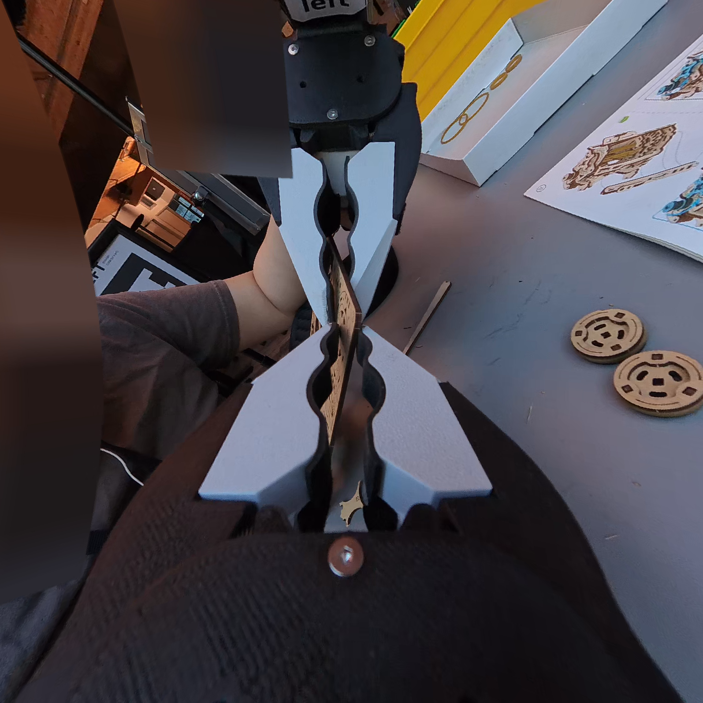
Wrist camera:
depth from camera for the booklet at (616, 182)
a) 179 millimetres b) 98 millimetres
a

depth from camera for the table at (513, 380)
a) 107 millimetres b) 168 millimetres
b

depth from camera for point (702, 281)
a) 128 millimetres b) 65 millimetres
a

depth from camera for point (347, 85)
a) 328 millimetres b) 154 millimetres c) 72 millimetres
b

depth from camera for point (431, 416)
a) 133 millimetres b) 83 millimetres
b

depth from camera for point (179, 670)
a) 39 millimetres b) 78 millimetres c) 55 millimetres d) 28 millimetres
a

